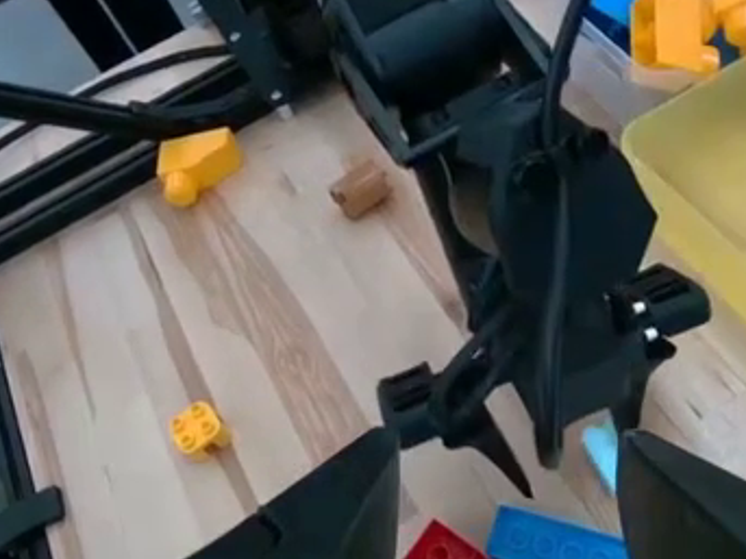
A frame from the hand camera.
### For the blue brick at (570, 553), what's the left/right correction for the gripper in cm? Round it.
right by 6

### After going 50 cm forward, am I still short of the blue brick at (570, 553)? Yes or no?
no

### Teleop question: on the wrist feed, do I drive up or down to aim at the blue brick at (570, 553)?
down

